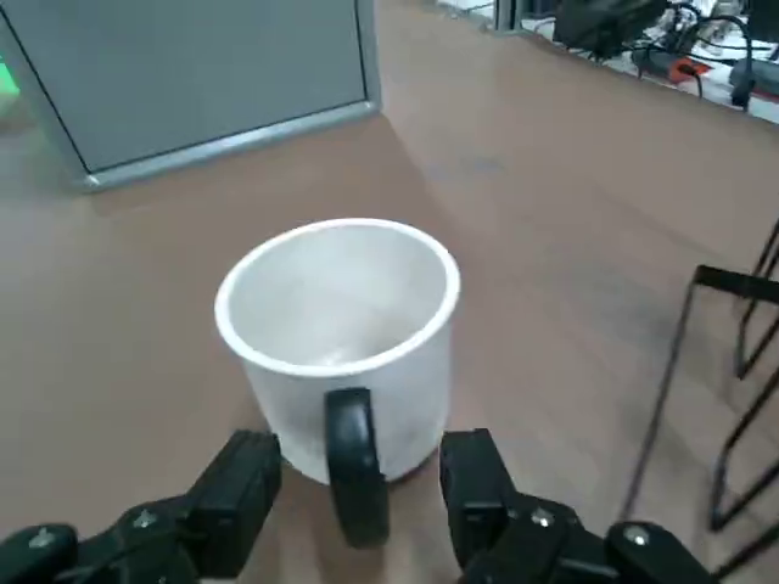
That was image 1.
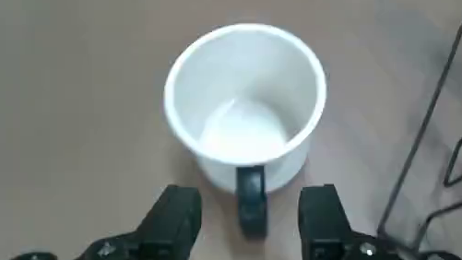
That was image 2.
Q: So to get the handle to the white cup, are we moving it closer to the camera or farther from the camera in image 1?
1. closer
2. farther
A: 2. farther
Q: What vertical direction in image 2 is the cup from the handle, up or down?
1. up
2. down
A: 1. up
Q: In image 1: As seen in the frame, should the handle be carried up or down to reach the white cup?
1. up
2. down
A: 1. up
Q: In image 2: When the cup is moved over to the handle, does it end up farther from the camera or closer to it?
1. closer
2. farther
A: 1. closer
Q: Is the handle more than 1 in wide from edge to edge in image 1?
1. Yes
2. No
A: 2. No
